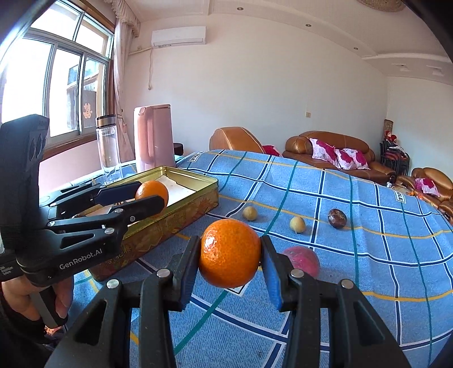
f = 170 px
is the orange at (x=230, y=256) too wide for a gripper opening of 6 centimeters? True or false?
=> False.
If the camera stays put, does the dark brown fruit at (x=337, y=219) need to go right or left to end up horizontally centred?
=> Left.
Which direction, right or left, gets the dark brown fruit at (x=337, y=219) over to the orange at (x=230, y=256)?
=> Left.
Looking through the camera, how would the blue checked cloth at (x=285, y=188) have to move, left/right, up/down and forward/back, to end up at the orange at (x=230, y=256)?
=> 13.4 centimeters left, then 4.9 centimeters down, then 30.5 centimeters back.
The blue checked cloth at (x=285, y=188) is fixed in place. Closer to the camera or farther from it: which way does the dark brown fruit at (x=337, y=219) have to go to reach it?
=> Farther.
